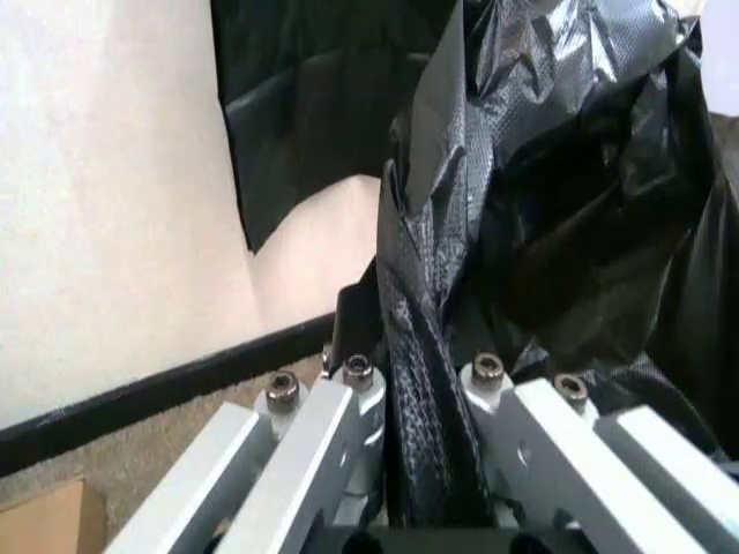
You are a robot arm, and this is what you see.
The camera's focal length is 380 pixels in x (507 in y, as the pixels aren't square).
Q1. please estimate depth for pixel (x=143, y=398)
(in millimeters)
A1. 469 millimeters

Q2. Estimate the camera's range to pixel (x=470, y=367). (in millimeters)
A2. 94 millimeters

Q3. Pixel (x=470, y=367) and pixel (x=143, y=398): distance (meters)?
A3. 0.49 meters

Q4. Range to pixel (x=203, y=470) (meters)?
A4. 0.07 meters

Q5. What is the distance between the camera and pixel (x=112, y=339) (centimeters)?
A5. 42 centimeters

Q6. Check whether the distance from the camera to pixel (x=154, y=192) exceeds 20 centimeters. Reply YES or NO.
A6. YES

